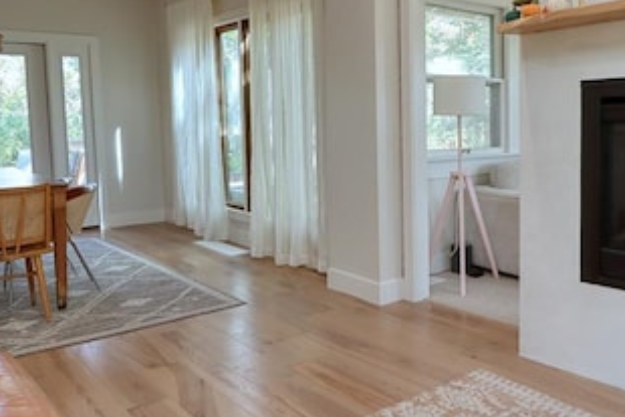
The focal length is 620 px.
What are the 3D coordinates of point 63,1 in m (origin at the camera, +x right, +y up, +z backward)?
(-2.61, 2.23, -6.94)

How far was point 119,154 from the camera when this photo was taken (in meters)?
7.45

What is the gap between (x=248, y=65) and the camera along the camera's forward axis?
19.1 feet

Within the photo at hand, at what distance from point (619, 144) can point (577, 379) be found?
1.09 metres

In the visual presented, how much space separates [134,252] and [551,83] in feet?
14.3

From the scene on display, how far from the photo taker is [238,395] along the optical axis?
2852 mm

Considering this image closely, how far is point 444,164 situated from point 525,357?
2.21 m

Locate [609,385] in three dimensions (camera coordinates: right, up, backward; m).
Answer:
(1.32, -0.79, -2.61)

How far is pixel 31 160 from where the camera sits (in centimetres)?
710

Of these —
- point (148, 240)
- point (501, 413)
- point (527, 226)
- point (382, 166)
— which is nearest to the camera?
point (501, 413)

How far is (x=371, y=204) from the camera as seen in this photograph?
4.08m

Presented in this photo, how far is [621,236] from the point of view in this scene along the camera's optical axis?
2559mm

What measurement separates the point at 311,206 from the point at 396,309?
1365mm

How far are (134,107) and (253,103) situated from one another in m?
2.51

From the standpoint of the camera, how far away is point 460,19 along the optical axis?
5241 millimetres

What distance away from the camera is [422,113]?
3.95 metres

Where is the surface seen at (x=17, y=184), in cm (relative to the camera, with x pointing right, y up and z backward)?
(-188, 17, -433)

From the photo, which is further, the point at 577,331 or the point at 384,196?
the point at 384,196

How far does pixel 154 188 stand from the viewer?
7717mm

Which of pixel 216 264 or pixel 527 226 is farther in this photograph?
pixel 216 264

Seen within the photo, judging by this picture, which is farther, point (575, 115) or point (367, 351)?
point (367, 351)

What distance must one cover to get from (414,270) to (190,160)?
11.4 ft

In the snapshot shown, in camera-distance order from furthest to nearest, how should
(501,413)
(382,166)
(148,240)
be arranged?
(148,240), (382,166), (501,413)
